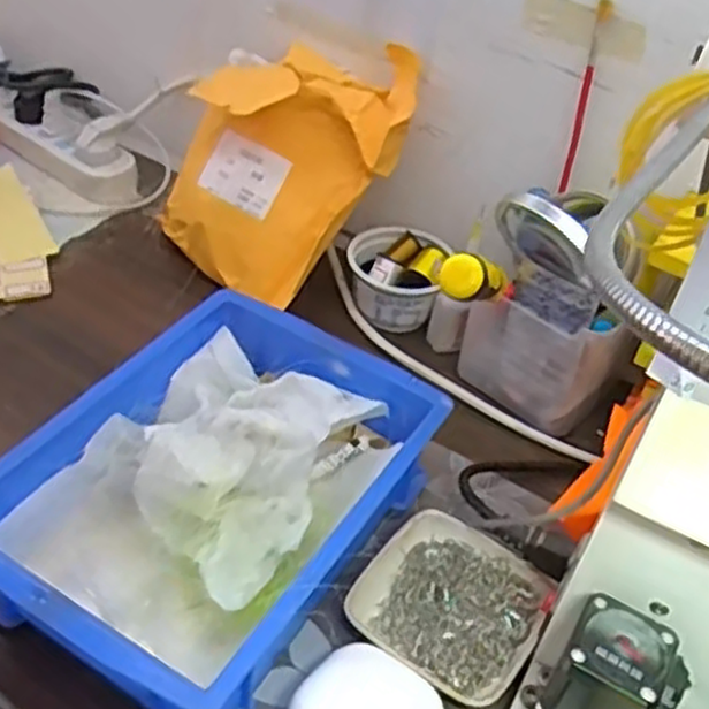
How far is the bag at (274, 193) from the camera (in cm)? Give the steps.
Endpoints: (291, 45), (289, 304)
True span ≈ 19.7 cm
Span in the image = √((291 - 289)² + (304 - 45)²) = 259 px
Focal length ≈ 850 px
Depth = focal length · true span / span in the image = 850 · 19.7 / 259 = 64.7 cm
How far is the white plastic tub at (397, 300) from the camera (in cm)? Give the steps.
Endpoints: (399, 226), (399, 334)
True span ≈ 8.5 cm
Span in the image = 334 - 226 = 108 px
Depth = focal length · true span / span in the image = 850 · 8.5 / 108 = 66.9 cm
